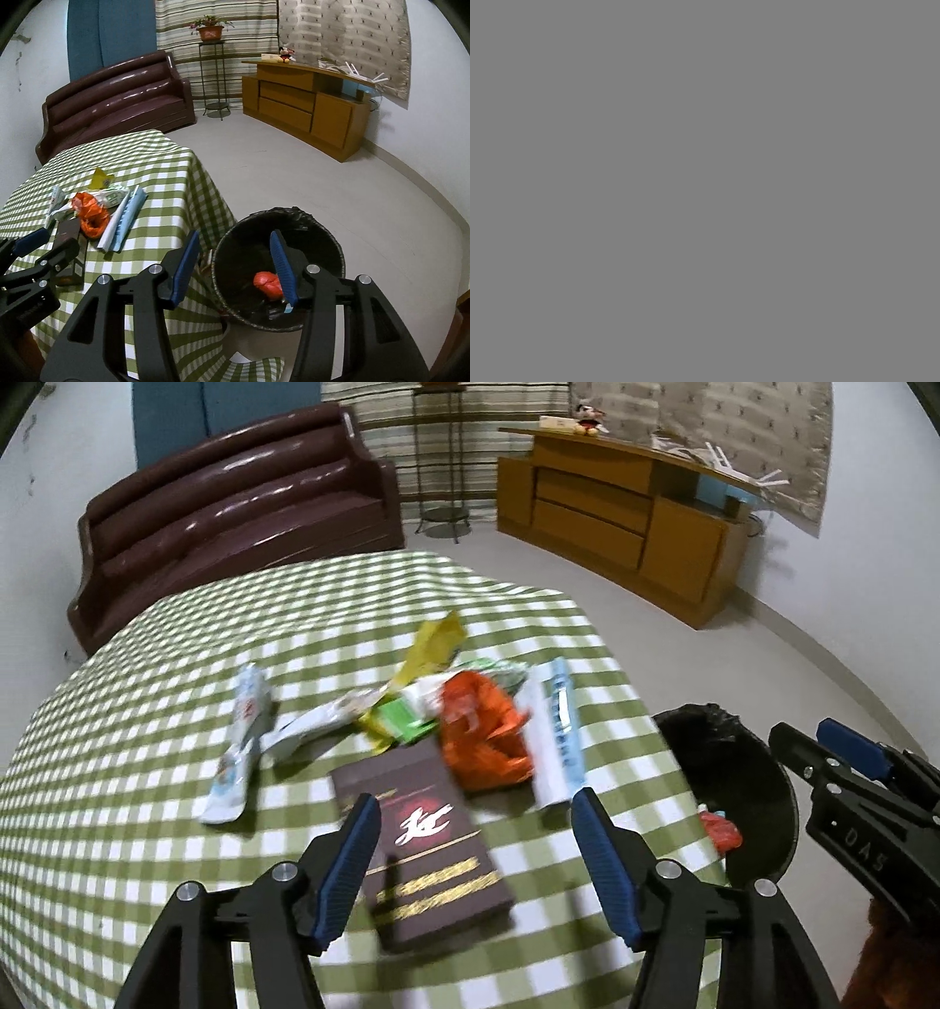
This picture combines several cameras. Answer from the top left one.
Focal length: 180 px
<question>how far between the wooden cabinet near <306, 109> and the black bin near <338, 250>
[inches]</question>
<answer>51.4 in</answer>
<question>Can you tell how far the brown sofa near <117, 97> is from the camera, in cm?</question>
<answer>157.3 cm</answer>
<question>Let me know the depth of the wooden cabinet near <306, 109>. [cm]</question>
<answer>125.6 cm</answer>
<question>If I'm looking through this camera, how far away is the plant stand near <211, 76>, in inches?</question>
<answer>70.7 in</answer>
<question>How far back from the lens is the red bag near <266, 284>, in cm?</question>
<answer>27.2 cm</answer>
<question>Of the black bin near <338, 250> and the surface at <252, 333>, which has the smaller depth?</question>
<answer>the black bin near <338, 250></answer>
